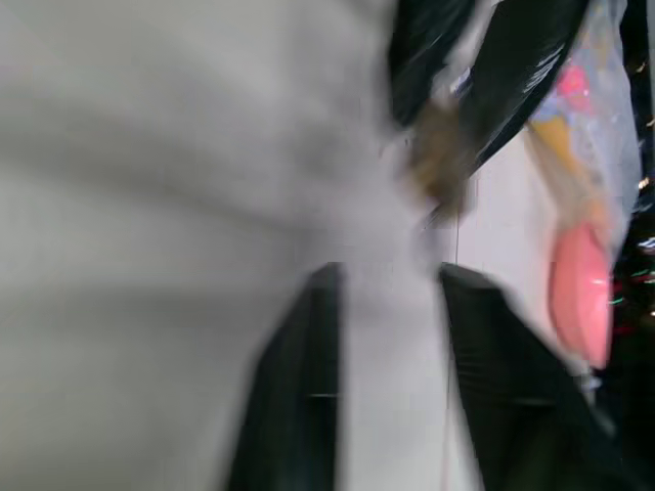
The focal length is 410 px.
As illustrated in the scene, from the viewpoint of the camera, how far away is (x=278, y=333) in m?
0.076

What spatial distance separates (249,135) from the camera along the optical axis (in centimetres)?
15.5

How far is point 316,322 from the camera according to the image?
0.075 metres

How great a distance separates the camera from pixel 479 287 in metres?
0.085

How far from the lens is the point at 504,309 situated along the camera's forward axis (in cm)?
7.7

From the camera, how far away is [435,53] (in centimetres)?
8.8

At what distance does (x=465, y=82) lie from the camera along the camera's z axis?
3.72 inches

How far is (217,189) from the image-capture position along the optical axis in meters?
0.142
